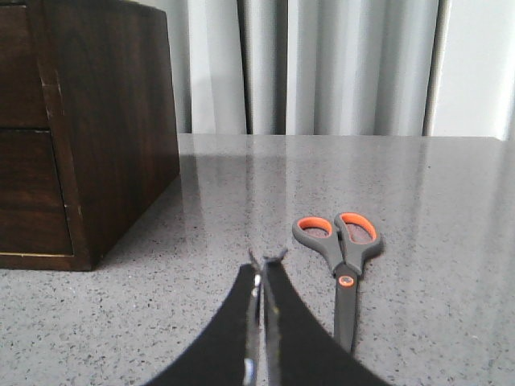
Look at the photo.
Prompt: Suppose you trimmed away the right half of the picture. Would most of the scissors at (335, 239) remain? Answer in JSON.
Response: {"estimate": "no"}

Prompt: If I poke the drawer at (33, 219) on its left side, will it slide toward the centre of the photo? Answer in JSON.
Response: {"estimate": "yes"}

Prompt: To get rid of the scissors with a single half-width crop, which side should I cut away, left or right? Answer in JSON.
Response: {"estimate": "right"}

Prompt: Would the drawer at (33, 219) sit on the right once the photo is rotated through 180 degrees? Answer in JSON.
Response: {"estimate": "yes"}

